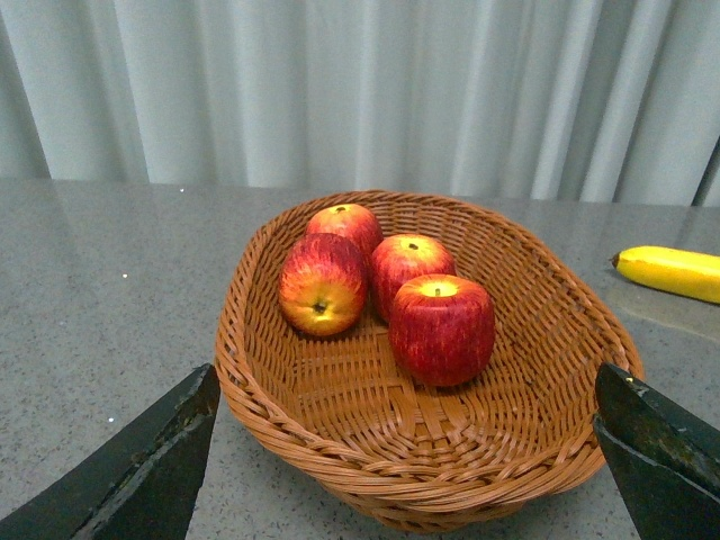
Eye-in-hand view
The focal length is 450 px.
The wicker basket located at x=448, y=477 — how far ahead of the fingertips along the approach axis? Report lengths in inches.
1.3 in
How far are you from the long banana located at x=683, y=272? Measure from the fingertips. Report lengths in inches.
17.2 in
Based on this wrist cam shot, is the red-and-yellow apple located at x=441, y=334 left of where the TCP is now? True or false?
false
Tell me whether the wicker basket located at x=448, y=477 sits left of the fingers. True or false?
false
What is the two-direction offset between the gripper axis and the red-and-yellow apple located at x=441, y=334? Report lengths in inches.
right 1.5 in, down 3.5 in
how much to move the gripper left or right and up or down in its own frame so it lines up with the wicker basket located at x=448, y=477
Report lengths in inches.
right 1.0 in, down 3.3 in
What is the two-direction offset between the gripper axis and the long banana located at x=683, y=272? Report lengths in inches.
right 11.7 in, down 5.4 in
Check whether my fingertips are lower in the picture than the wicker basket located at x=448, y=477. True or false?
false
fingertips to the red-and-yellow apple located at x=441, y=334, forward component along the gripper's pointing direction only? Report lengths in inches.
5.2 in
